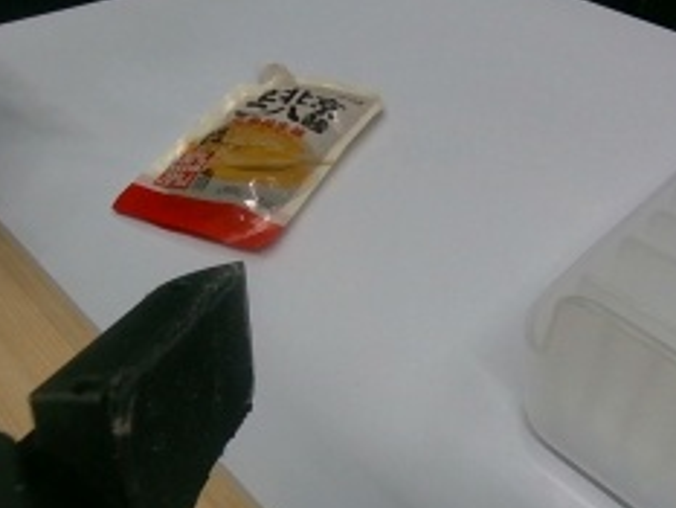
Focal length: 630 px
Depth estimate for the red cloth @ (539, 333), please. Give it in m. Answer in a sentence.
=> This photo doesn't show any red cloth.
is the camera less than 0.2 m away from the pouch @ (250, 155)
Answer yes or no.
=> no
